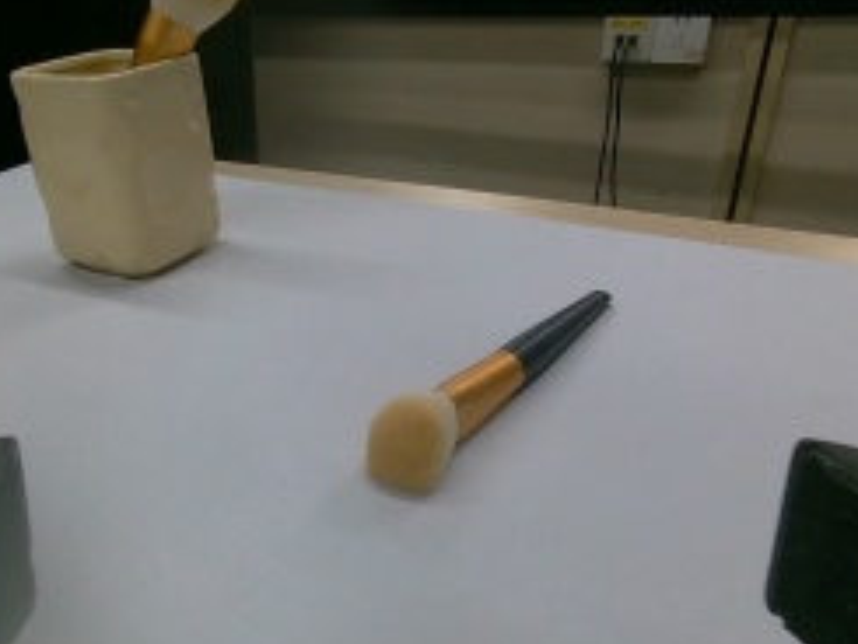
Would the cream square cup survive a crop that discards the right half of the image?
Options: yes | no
yes
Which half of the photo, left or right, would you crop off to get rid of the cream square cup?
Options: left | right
left
